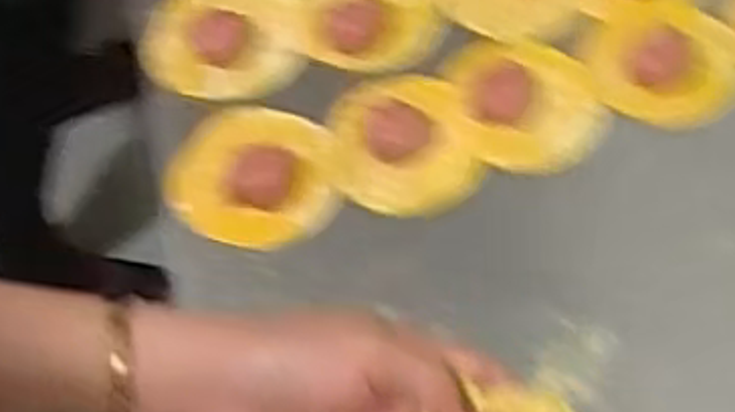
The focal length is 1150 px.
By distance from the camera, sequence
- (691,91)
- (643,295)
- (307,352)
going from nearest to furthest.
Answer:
(307,352), (643,295), (691,91)

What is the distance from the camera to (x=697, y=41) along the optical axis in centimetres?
64.0

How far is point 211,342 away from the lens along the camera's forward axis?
42.1 centimetres

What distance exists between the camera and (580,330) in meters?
0.558

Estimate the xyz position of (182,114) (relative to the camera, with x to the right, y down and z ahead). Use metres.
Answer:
(-0.102, -0.051, 0.645)

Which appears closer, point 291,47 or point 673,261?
point 673,261

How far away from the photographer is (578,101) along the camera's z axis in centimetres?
62.7

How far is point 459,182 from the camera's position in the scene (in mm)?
609

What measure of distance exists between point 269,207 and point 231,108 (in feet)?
0.217

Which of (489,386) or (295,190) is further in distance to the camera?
(295,190)

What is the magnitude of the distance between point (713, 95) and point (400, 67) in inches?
6.83

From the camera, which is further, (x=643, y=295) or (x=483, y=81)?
(x=483, y=81)

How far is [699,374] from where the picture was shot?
552 mm

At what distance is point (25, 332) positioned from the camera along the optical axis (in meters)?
0.416

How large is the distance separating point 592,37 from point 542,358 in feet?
0.639

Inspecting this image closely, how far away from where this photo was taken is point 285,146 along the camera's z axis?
0.622 metres

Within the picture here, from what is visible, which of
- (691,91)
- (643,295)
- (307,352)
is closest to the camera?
(307,352)

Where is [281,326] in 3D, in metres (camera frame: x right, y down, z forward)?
(-0.031, 0.044, 0.422)

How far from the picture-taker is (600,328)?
557 mm

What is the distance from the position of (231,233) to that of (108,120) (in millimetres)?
1137

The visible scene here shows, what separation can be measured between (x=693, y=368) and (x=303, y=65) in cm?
27.0

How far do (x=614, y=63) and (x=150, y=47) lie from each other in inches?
10.26

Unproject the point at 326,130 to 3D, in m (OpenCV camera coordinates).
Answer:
(-0.022, -0.041, 0.624)
